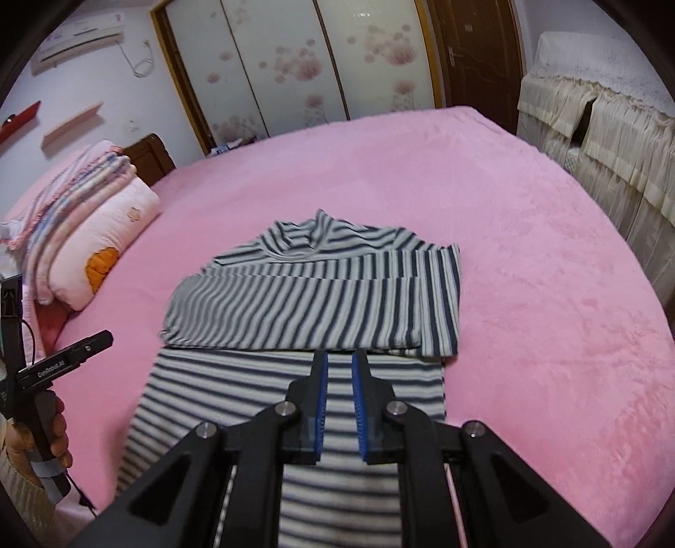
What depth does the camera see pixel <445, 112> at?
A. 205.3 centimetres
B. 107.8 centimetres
B
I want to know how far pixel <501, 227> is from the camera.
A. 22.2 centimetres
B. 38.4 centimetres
B
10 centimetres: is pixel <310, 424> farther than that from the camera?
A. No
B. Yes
A
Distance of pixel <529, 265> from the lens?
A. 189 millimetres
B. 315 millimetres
B
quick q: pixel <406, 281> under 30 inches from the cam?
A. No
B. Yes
B
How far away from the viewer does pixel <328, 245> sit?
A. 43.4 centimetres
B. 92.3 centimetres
A
